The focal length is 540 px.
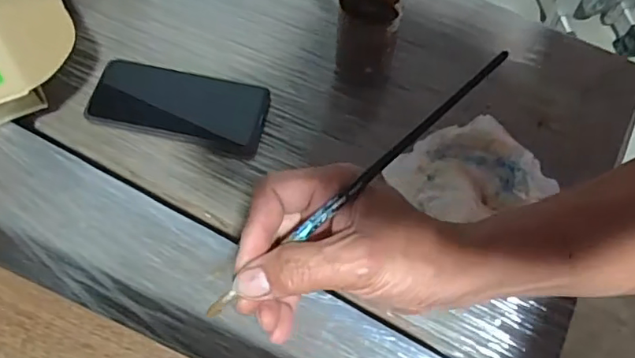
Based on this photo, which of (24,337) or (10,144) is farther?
(10,144)

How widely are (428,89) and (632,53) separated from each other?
1293 millimetres

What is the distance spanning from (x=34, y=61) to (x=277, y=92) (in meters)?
0.226

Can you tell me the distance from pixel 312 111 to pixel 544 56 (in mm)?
268

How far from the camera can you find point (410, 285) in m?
0.279

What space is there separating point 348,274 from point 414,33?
40.7 centimetres

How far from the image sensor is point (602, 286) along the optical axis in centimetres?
32.2

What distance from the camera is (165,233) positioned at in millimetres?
457

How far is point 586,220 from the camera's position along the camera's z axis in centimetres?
30.5

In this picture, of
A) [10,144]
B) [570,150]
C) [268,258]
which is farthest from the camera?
[570,150]

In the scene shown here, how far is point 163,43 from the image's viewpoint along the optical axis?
591mm

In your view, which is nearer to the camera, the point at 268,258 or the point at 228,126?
the point at 268,258

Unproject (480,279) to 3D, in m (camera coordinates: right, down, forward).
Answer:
(0.088, 0.055, 0.296)

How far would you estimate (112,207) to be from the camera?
462 mm

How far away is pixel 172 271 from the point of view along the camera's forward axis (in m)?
0.443

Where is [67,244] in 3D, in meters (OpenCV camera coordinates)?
(-0.206, 0.054, 0.449)

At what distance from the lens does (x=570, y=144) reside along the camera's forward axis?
22.27 inches

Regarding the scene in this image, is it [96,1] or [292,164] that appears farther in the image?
[96,1]

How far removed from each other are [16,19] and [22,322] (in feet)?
0.829

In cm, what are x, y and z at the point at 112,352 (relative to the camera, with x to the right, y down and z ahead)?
(-11.8, 9.9, 31.3)

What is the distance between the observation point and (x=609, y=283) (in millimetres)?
320

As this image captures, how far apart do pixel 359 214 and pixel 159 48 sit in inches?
15.36

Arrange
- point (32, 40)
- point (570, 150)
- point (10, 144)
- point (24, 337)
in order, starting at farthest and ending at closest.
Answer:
point (570, 150)
point (10, 144)
point (32, 40)
point (24, 337)
